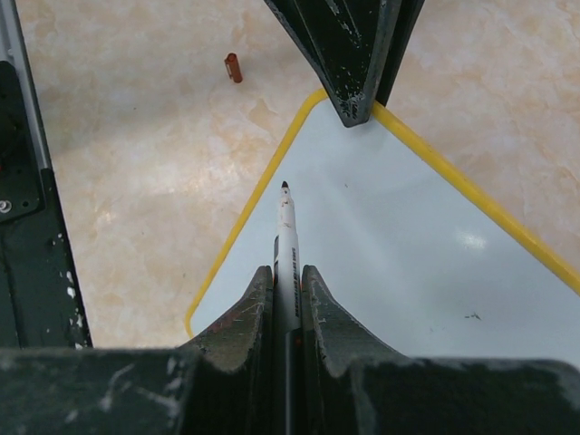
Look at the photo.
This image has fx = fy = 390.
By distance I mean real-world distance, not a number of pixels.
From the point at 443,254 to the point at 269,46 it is 0.379 meters.
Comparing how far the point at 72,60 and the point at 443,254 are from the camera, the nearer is the point at 443,254.
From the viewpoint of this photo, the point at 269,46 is 0.472 meters away.
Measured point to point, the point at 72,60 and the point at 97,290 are 0.285 meters apart.
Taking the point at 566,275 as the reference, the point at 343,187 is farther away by 0.037 meters.
